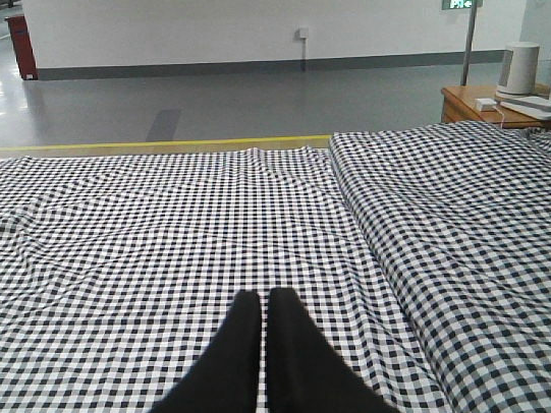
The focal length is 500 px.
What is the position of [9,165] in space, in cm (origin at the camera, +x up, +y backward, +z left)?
(11.9, -144.7, 76.7)

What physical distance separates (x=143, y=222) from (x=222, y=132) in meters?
2.259

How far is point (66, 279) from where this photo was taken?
928mm

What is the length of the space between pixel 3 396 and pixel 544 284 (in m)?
0.799

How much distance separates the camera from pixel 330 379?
0.260 ft

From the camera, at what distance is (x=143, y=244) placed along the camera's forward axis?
40.59 inches

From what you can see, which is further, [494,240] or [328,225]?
[328,225]

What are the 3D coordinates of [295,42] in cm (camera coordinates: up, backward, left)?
(155.8, -476.1, -19.2)

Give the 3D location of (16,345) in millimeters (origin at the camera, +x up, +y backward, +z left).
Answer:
(-214, -776, 397)

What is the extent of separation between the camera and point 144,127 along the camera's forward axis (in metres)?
3.441

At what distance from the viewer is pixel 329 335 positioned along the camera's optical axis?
790 mm

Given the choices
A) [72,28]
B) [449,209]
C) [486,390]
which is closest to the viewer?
[486,390]

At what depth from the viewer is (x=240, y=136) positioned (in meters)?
3.227

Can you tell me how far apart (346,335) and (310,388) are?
2.444 feet

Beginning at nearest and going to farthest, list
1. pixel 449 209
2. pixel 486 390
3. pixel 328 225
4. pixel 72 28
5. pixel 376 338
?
pixel 486 390, pixel 376 338, pixel 449 209, pixel 328 225, pixel 72 28

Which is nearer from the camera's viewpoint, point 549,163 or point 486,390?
point 486,390

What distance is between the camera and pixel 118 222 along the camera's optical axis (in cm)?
112.2

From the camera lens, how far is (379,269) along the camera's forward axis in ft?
3.127

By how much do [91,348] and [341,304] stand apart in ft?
1.327

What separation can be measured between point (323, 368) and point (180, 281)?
33.70 inches

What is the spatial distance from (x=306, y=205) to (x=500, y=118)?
0.906m

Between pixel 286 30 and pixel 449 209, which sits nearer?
pixel 449 209

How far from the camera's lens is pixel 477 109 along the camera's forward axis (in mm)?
1801
